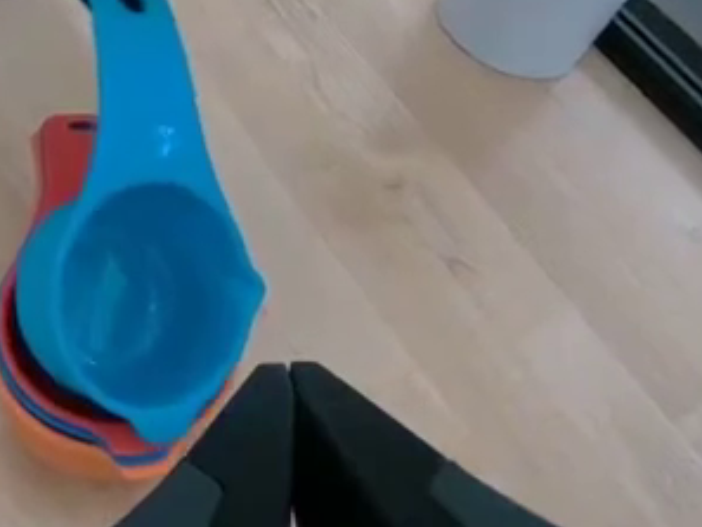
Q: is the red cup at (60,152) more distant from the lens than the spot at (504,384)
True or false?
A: False.
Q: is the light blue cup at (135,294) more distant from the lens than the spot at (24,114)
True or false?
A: False.
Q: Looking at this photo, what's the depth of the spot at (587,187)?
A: 43.8 centimeters.
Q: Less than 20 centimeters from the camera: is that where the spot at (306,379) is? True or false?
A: True.
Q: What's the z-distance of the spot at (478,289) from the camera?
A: 37.4 centimeters.
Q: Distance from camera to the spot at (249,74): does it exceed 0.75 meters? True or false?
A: False.
